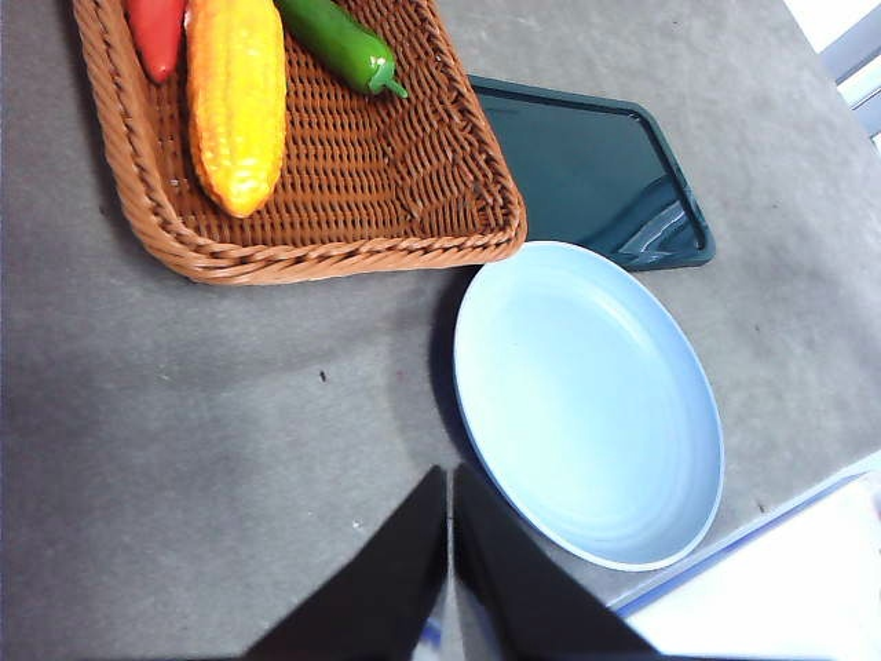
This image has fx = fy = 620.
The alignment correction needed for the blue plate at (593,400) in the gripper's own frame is 90 mm to the right and 110 mm down.
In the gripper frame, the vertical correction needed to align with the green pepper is 100 mm up.
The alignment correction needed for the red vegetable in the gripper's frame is 144 mm to the left and 101 mm up.
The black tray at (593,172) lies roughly 430 mm from the fingertips.
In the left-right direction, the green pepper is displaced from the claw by 65 mm to the left.
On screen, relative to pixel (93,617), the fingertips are higher.
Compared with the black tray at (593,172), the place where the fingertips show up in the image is lower.
